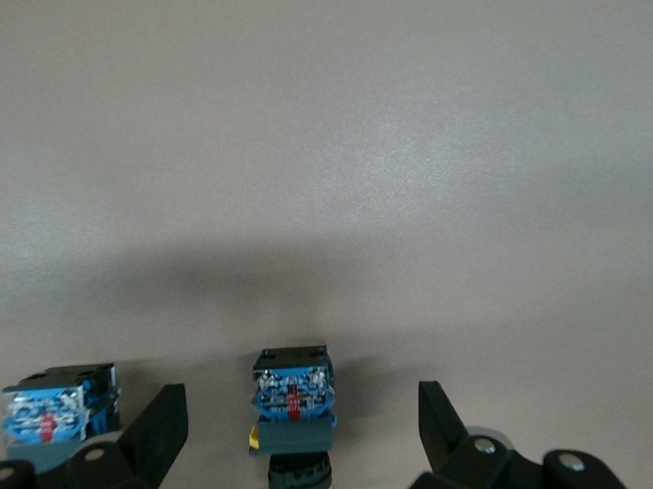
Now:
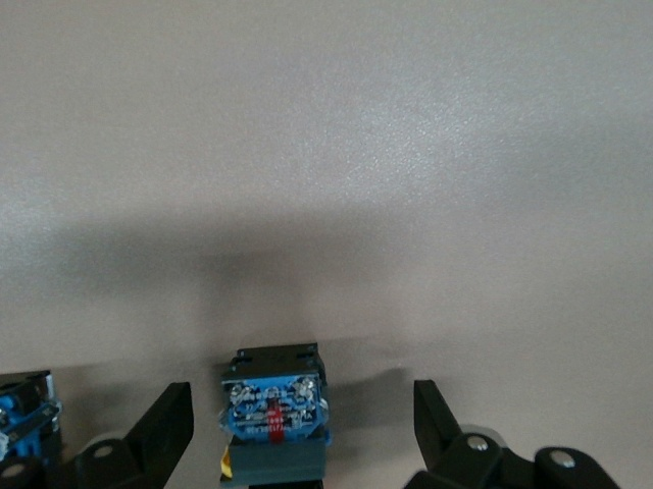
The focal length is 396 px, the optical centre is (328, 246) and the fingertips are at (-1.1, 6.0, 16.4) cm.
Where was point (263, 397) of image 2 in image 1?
[285, 384]
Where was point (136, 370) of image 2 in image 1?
[181, 364]
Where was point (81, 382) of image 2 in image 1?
[137, 373]
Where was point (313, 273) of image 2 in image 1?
[324, 289]
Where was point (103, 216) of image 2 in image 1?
[160, 242]
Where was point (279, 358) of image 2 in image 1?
[296, 355]
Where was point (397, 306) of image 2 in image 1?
[391, 316]
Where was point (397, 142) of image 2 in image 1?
[391, 187]
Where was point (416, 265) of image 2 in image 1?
[406, 284]
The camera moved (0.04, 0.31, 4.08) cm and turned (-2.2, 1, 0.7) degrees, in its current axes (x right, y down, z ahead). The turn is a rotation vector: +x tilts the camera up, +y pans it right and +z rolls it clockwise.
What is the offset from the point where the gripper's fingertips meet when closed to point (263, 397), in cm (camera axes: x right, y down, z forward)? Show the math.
Same point in image 1: (285, 384)
Lens distortion: small
With the camera's turn undone = (285, 384) rotated by (2.2, -1, -0.7) degrees = (280, 368)
Shift in y = 368 - 397 = -29 px
Pixels from centre = 368 - 246 = 122 px
Depth = (focal length · move down - pixels from centre · move ahead) / shift = (396 · 0.31 - 122 · 4.08) / (-29) = (122.76 - 497.76) / (-29) = -375 / (-29) = 12.9 cm
Right of the camera = (x - centre x) · depth / focal length = (263 - 328) · 12.9 / 396 = -2.1 cm
Down from the camera = (y - centre y) · depth / focal length = (397 - 246) · 12.9 / 396 = 4.9 cm
Offset = (right, down, depth) - fingertips = (-2.1, 4.9, 12.9) - (-1.1, 6.0, 16.4) = (-1.0, -1.1, -3.5) cm
Is that point where the fingertips would close? maybe
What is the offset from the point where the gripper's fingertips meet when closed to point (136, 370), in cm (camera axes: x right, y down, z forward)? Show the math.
Same point in image 1: (181, 364)
Lens distortion: small
With the camera's turn undone = (181, 364) rotated by (2.2, -1, -0.7) degrees = (176, 350)
Shift in x = 176 - 136 = 40 px
Pixels from centre = 176 - 328 = -152 px
Depth = (focal length · move right - pixels from centre · move ahead) / shift = (396 · 0.04 - (-152) · 4.08) / 40 = (15.84 - (-620.16)) / 40 = 636 / 40 = 15.9 cm
Right of the camera = (x - centre x) · depth / focal length = (136 - 328) · 15.9 / 396 = -7.7 cm
Down from the camera = (y - centre y) · depth / focal length = (370 - 246) · 15.9 / 396 = 5.0 cm
Offset = (right, down, depth) - fingertips = (-7.7, 5.0, 15.9) - (-1.1, 6.0, 16.4) = (-6.6, -1.0, -0.5) cm
Is that point where the fingertips would close? no
